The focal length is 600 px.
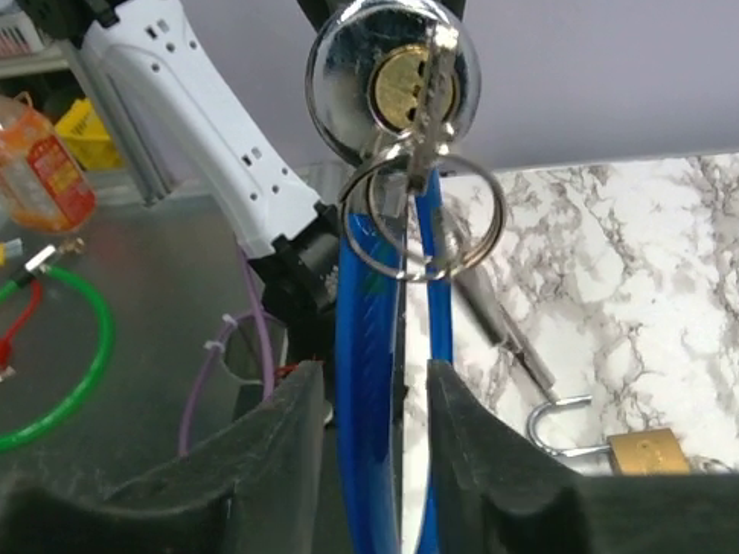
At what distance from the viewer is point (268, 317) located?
2.012ft

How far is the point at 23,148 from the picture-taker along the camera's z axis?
2.251 feet

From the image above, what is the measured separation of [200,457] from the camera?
0.089m

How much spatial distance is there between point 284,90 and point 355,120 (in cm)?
67.6

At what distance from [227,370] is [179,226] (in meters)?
0.249

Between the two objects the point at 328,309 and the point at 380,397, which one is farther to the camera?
the point at 328,309

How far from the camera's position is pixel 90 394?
590 millimetres

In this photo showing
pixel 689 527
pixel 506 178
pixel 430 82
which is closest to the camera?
pixel 689 527

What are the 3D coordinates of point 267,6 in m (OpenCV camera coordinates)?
(-0.108, -0.288, 0.649)

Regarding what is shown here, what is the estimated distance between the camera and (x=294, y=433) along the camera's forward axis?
9.9 centimetres

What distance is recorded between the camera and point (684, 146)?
2.429 feet

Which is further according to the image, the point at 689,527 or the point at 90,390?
the point at 90,390

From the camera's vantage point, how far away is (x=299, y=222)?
47.6cm

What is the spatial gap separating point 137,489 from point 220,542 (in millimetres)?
23

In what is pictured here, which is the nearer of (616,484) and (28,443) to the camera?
(616,484)

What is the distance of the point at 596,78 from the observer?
0.684 m

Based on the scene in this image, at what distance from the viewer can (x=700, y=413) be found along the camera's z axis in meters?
0.471

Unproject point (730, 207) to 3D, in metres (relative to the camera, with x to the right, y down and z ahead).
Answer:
(0.389, -0.075, 0.623)

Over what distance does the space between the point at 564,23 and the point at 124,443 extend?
2.011 ft

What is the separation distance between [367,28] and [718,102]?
76.7cm

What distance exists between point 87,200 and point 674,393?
0.707m

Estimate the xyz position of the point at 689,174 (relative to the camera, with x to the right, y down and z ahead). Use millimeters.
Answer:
(368, -118, 670)

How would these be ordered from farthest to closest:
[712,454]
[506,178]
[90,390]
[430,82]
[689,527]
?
[506,178]
[90,390]
[712,454]
[430,82]
[689,527]
